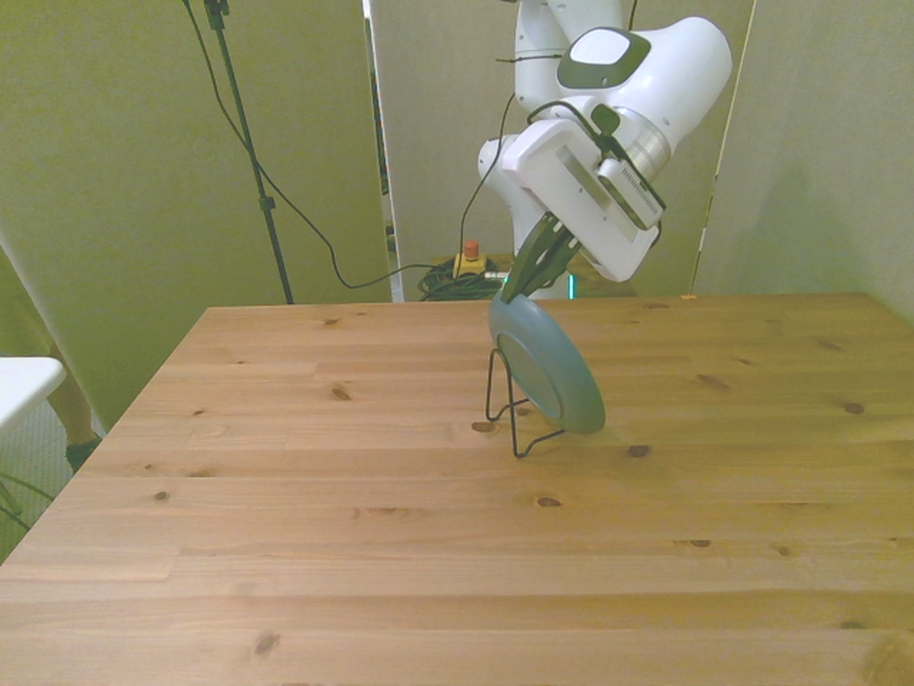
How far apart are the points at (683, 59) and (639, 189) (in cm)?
12.8
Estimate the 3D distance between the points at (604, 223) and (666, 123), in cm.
11.1
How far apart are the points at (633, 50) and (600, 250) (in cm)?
20.5
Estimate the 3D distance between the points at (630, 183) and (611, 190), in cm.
1.9
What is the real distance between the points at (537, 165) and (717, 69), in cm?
20.8
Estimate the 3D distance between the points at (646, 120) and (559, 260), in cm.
15.9
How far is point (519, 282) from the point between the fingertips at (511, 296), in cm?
2.1
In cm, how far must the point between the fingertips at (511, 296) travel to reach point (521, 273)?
2.8
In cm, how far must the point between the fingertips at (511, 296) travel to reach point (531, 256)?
4.7
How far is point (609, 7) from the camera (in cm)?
73.4
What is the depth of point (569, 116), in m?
0.533
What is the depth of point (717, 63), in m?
0.555
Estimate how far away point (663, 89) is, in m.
0.554
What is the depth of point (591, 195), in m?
0.575
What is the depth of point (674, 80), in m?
0.551
